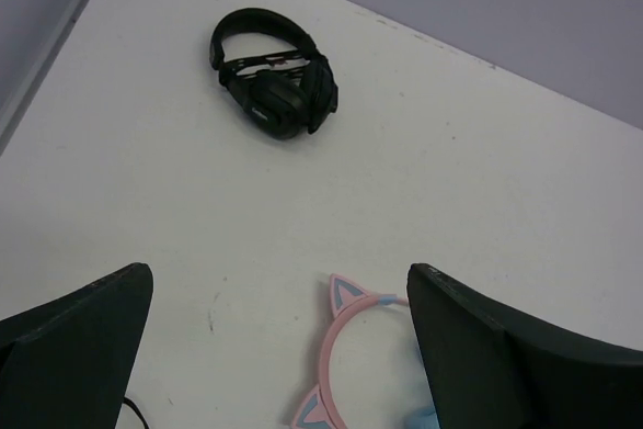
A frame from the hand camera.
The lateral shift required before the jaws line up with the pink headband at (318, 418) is three centimetres right.
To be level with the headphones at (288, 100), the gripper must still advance thirty-five centimetres.
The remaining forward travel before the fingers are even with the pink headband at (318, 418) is four centimetres.
